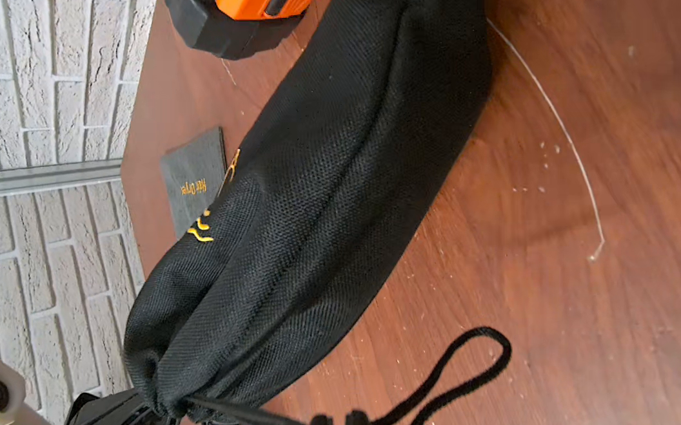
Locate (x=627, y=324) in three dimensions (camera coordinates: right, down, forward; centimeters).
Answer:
(10.2, 3.7, 15.6)

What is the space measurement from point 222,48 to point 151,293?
0.143 meters

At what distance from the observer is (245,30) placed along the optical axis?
0.819 ft

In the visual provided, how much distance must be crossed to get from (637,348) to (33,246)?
98.2 centimetres

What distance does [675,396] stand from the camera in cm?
14.9

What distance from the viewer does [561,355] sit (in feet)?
0.589

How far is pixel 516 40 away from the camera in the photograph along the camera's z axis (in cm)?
16.6

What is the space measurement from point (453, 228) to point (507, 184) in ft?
0.124

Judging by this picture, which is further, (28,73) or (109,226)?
(109,226)

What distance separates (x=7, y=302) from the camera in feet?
2.622

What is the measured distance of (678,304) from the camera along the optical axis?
142 mm

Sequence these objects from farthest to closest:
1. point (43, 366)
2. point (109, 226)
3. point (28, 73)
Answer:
point (109, 226) > point (43, 366) > point (28, 73)

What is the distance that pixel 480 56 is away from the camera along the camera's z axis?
0.531 feet

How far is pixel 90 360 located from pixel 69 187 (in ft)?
1.087

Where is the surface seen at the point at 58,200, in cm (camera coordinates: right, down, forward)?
(-57.6, -2.5, 89.0)

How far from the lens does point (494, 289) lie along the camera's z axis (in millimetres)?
199

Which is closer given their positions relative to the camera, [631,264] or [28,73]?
[631,264]

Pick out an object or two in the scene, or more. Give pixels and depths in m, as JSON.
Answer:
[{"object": "bag", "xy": [334, 160], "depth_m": 0.147}]
